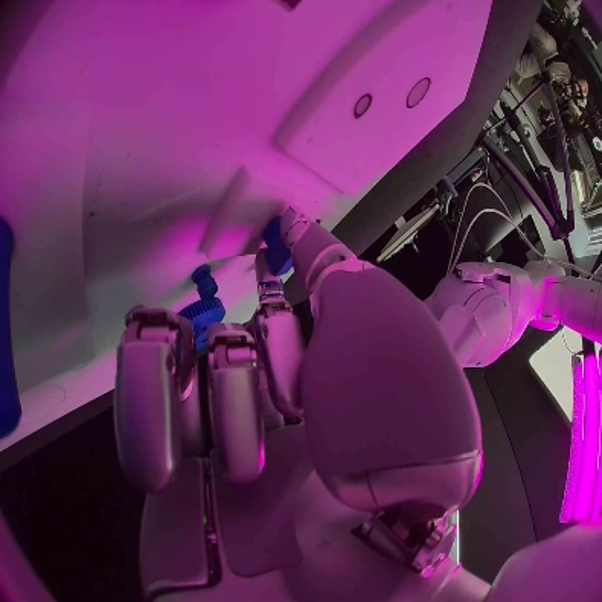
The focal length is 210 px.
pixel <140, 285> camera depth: 0.10m
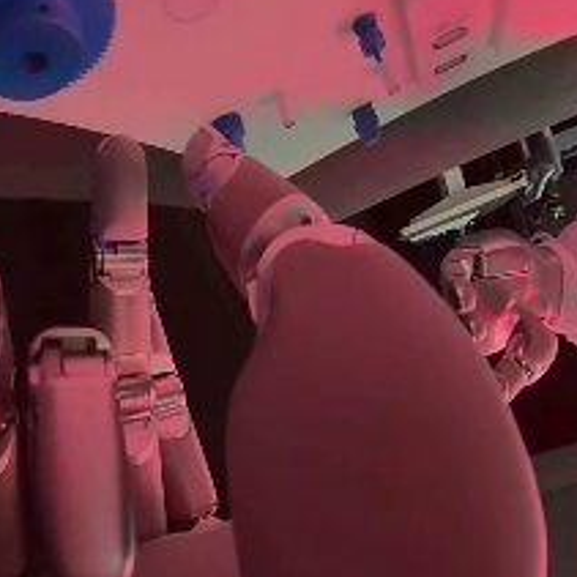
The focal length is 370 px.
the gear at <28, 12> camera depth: 0.08m
